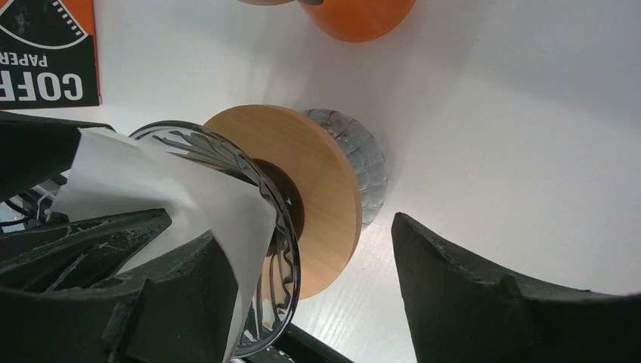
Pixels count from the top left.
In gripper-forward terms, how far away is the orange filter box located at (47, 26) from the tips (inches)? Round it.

About 9 inches

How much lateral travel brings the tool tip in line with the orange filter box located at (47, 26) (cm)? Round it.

Left 27 centimetres

